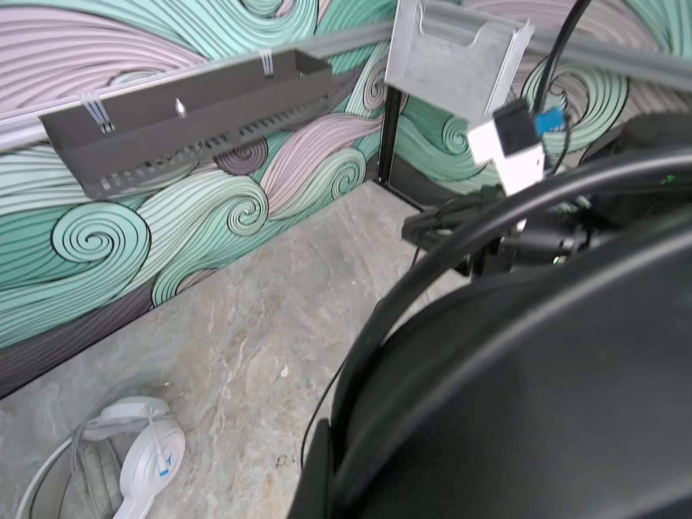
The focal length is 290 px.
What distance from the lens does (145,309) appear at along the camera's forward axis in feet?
2.128

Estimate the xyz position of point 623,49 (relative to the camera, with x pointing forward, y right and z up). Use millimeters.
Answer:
(479, 433, 307)

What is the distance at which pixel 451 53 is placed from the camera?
23.47 inches

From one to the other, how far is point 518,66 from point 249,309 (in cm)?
70.6

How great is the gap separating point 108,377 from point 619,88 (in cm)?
103.8

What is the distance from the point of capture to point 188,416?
506mm

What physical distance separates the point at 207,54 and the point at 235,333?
48.3 centimetres

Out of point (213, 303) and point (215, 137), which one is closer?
point (215, 137)

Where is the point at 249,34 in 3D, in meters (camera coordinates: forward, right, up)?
(0.516, -0.171, 0.370)

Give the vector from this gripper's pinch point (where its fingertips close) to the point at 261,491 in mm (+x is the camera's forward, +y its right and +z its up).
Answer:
(348, -128, -286)

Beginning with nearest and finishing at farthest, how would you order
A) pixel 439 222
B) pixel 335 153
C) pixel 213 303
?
1. pixel 439 222
2. pixel 213 303
3. pixel 335 153

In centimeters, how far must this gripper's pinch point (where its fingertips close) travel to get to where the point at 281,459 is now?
46.6

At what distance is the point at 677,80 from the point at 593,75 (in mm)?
109

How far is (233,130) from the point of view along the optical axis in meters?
0.426

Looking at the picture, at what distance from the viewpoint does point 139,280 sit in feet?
2.015

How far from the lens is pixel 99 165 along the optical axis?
338 millimetres

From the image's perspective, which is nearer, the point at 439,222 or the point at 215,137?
the point at 439,222

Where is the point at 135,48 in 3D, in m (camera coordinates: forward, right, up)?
(0.424, -0.310, 0.289)

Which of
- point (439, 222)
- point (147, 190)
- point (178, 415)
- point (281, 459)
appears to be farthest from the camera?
point (147, 190)

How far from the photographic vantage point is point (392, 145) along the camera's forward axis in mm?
920

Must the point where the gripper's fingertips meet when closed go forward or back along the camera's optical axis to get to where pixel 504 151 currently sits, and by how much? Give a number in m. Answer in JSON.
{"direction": "forward", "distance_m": 0.143}

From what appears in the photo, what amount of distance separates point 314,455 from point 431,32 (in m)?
0.749

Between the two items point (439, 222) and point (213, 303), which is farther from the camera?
point (213, 303)

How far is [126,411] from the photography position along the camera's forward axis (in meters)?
0.418

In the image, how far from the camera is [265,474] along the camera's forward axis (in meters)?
0.455

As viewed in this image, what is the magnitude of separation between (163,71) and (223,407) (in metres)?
0.538

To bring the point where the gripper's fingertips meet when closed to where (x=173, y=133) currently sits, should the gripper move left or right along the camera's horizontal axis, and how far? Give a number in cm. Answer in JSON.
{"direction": "left", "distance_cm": 22.0}
